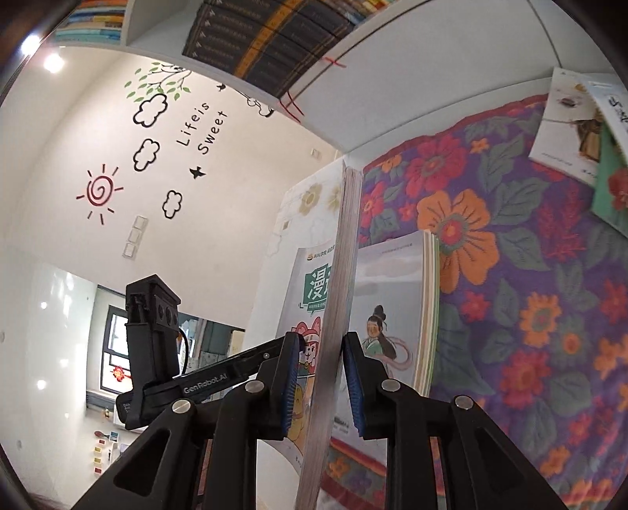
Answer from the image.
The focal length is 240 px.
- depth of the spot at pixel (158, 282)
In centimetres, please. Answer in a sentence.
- The camera sees the spot at pixel (158, 282) at a depth of 17.8 centimetres.
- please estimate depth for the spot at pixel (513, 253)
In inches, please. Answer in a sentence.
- The camera sees the spot at pixel (513, 253) at a depth of 6.5 inches.
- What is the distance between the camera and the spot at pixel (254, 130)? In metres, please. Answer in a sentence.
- Along the camera's viewing axis, the spot at pixel (254, 130) is 1.523 metres out.
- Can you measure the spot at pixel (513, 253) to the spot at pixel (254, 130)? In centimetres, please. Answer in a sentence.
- The segment joining the spot at pixel (513, 253) and the spot at pixel (254, 130) has a length of 184.9 centimetres.
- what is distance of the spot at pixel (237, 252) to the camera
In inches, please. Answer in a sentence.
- The distance from the camera to the spot at pixel (237, 252) is 57.1 inches.
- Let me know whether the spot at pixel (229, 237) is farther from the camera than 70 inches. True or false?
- False.
